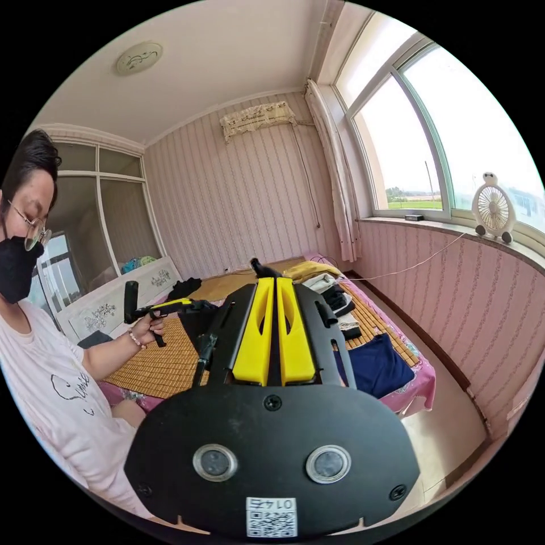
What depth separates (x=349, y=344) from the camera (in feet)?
1.678

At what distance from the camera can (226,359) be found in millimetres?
62

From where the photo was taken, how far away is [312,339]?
0.071 metres

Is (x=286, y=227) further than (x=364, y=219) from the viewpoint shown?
Yes

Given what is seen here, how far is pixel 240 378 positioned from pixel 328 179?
2.312m

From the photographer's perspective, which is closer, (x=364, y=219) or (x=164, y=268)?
(x=364, y=219)

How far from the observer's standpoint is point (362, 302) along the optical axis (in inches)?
28.75

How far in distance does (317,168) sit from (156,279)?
2.588m

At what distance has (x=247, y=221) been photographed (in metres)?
2.061

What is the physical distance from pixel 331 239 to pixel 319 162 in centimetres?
107.1

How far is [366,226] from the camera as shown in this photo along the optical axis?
149.5 cm

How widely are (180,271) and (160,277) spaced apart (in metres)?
0.472

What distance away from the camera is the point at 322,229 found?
202.6cm

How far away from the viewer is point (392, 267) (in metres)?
1.202

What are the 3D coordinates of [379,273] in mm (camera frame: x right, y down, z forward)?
(1076, -41, 1426)

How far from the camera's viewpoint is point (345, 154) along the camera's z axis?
133.7cm

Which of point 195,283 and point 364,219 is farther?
point 195,283

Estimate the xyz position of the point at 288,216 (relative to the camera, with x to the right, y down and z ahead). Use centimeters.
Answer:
(19.0, -80.6, 200.9)

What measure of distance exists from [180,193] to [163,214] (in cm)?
44.1

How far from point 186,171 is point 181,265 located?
146.9 cm

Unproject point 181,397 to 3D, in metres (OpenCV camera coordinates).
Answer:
(-0.033, 0.043, 0.042)
